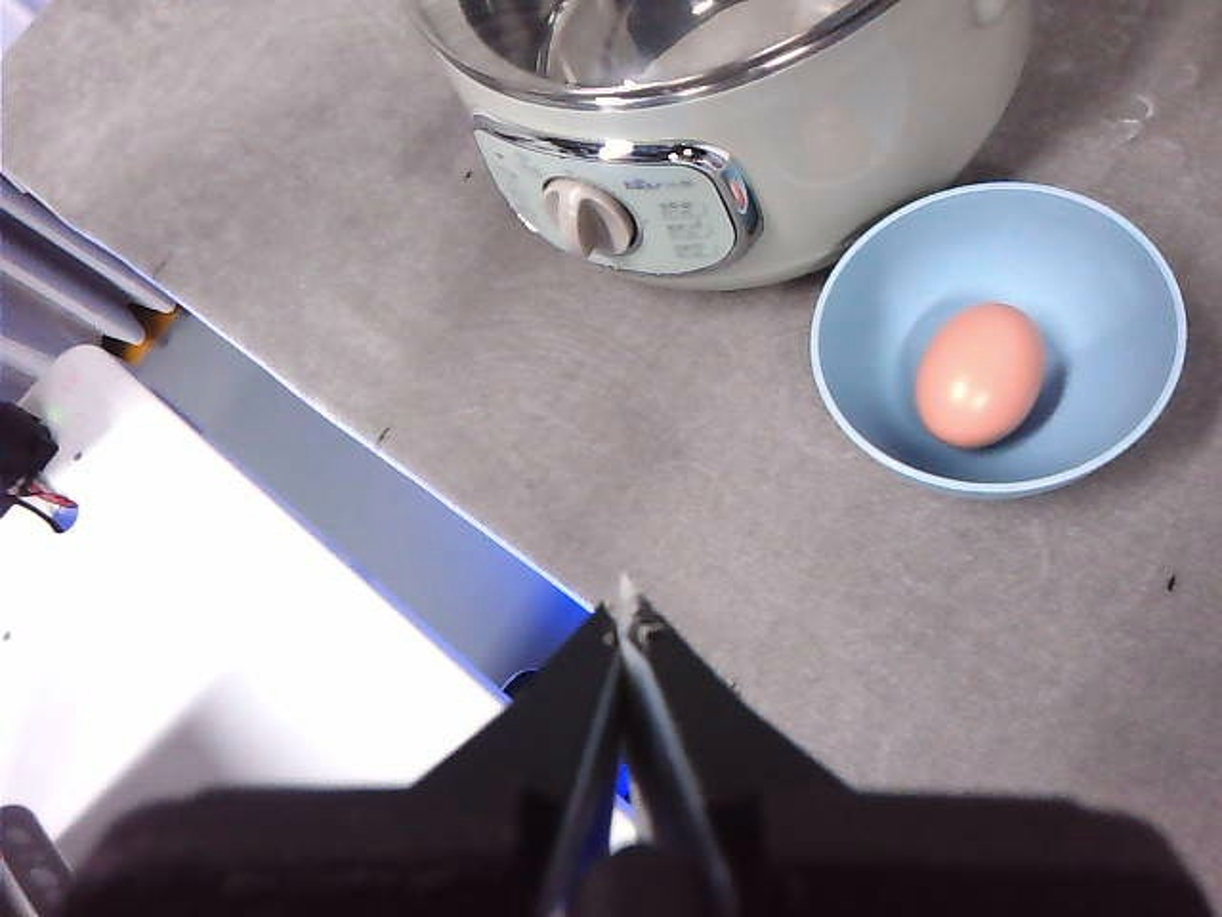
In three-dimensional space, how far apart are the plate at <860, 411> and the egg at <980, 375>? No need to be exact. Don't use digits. two inches
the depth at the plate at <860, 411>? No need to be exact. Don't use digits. thirteen inches
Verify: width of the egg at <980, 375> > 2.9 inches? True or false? false
